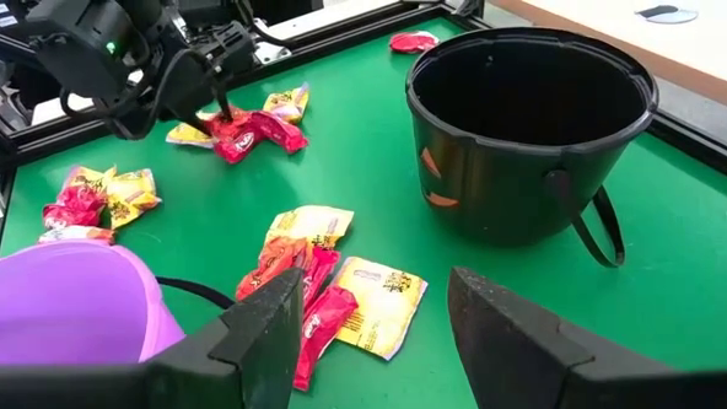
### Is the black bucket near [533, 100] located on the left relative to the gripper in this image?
Nope.

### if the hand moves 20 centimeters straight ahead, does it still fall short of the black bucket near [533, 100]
Yep.

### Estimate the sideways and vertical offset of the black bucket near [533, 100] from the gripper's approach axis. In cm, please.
Right 17.8 centimeters, then up 2.8 centimeters.

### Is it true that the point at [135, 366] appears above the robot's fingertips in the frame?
Nope.

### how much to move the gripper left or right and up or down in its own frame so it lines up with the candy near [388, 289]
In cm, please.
Right 3.1 centimeters, then down 12.2 centimeters.

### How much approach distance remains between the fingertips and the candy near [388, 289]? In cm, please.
About 20.5 centimeters.

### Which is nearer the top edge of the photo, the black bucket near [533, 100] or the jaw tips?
The black bucket near [533, 100].

